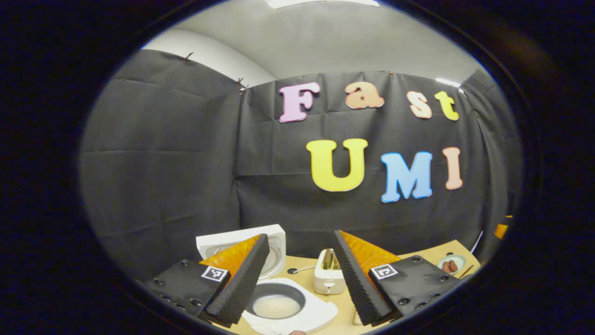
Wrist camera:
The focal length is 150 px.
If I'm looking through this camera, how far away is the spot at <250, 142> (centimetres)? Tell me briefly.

96 cm, roughly.

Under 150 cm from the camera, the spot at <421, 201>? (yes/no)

yes

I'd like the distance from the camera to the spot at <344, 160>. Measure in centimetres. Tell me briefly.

It's about 82 cm away.

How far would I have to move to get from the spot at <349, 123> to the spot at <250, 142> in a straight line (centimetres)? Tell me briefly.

66 cm

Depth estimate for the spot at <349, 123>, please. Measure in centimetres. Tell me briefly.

The camera is 81 cm from the spot at <349, 123>.

